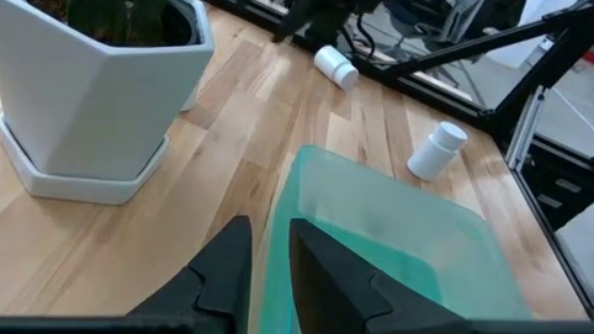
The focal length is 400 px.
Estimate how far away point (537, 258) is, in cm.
47.7
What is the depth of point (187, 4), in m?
0.296
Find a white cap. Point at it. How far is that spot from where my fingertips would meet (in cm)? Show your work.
Where the fingertips would meet: pixel (275, 239), depth ≈ 11.0 cm
White cap: pixel (450, 136), depth ≈ 46.9 cm
Forward = object depth - fingertip depth = 46.9 - 11.0 = 35.9 cm
Right of the fingertips ≈ 24.0 cm
Down from the fingertips ≈ -5.9 cm
Distance = √(forward² + right² + down²) = √(35.9² + 24.0² + (-5.9)²) = 43.6 cm
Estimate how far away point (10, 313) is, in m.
0.226
